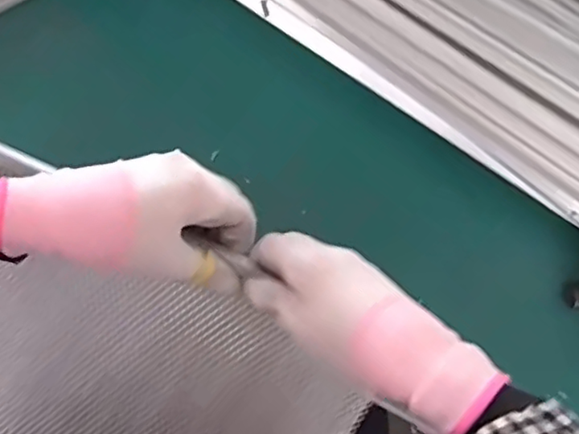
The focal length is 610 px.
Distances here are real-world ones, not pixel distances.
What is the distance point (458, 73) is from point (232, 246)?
0.312 m

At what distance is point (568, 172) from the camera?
55.6cm

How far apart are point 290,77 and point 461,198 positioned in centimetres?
22.1

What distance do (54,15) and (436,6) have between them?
0.385m

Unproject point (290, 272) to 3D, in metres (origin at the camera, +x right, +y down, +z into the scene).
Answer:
(0.000, 0.034, 0.362)

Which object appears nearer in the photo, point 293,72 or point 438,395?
point 438,395

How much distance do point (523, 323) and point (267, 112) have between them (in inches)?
13.51

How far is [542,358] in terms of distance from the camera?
59.5cm

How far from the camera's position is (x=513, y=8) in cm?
59.2

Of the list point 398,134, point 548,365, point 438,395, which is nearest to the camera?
point 438,395

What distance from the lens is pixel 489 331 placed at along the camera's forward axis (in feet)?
2.049

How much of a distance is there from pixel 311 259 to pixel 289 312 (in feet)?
0.111

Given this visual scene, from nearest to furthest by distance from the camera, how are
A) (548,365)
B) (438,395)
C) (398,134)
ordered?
(438,395) < (548,365) < (398,134)

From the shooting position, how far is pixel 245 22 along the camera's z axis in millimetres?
667

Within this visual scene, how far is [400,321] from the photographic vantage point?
1.075 ft

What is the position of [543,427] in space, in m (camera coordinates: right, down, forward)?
(0.119, 0.099, 0.288)

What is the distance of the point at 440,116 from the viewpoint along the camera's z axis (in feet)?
1.961

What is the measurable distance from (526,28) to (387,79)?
0.420 ft

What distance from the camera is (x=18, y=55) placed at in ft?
2.077

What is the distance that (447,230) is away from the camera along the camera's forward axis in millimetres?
654

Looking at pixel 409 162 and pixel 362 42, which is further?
pixel 409 162

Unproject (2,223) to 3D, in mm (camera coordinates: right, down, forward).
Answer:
(-151, 3, 307)
